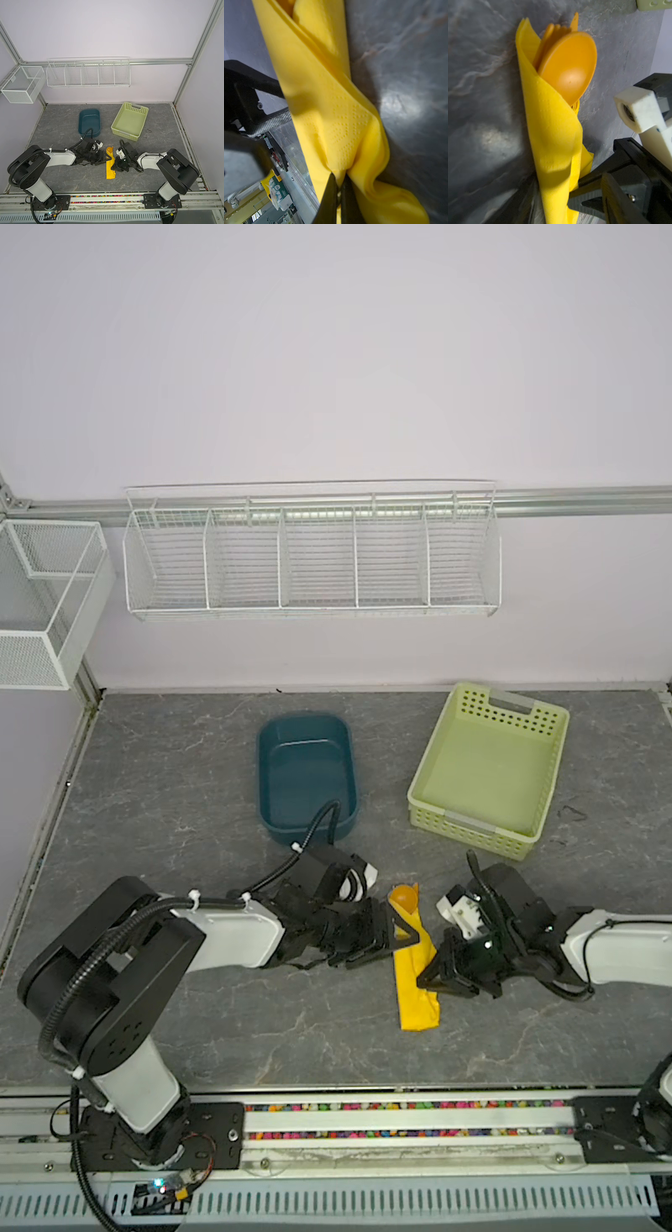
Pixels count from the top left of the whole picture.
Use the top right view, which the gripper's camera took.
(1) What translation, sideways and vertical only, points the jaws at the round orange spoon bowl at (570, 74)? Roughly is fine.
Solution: 0.00 m right, then 0.07 m up
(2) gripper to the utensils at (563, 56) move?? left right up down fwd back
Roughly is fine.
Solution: 0.00 m left, then 0.08 m up, then 0.00 m forward
